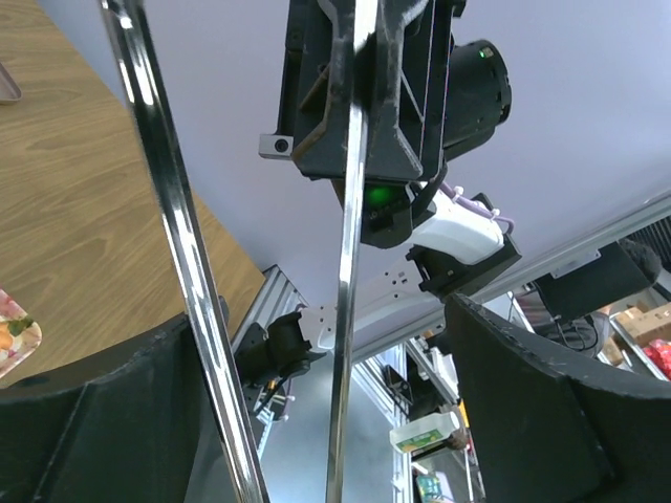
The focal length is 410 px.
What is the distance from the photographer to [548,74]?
2.362 feet

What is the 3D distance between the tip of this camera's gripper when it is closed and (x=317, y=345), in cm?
47.6

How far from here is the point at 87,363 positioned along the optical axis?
0.088m

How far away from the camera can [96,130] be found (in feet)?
2.213

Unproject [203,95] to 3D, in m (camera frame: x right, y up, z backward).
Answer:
(-0.258, 0.303, -0.777)

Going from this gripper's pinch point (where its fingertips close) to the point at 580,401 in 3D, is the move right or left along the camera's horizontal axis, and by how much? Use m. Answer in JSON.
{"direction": "right", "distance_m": 0.041}

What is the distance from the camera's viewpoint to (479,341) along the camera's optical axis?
114 millimetres

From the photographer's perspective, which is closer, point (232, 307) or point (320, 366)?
point (232, 307)

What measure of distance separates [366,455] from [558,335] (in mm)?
523

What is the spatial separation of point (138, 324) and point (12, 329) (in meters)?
0.156

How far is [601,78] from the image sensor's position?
715 mm

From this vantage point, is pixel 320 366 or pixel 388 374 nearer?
pixel 320 366

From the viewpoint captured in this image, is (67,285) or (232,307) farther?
(232,307)

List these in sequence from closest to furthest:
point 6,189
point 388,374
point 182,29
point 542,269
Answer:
point 6,189
point 182,29
point 542,269
point 388,374

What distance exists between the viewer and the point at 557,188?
0.813 m

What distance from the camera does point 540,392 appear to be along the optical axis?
0.262 ft

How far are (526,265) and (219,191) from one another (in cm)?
68.1

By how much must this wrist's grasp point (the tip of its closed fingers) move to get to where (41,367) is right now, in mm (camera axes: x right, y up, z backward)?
(-309, -100, -273)

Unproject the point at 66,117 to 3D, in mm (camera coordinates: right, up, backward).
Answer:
(-425, 213, -632)

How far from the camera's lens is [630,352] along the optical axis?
274.7 centimetres

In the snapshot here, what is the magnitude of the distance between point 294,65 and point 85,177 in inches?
20.54

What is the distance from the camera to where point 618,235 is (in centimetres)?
82.9

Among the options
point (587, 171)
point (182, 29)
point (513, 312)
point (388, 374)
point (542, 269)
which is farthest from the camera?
point (388, 374)

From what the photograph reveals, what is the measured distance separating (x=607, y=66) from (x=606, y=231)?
31.7 centimetres

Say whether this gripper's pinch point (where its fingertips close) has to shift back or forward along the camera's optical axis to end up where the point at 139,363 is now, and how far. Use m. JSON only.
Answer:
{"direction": "back", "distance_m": 0.062}

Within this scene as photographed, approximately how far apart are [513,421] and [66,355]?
501mm

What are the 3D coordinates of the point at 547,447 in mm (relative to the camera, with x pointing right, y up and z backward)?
(40, -37, -77)
